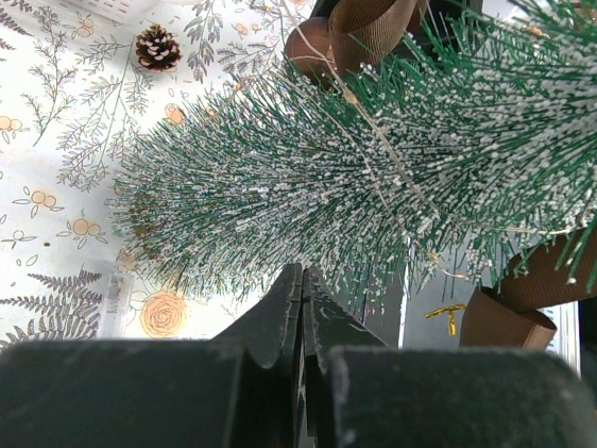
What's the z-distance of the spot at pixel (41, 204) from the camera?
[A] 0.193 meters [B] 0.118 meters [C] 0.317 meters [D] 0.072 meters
C
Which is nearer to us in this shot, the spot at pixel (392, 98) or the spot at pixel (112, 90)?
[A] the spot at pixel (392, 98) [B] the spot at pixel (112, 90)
A
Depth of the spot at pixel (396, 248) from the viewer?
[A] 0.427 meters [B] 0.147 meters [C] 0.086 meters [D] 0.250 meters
B
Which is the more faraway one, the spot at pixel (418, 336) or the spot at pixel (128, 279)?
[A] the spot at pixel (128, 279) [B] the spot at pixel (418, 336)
B
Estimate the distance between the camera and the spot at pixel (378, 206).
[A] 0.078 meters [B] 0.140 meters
B
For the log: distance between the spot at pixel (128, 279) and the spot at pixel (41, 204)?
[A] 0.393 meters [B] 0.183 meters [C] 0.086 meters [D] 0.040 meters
C
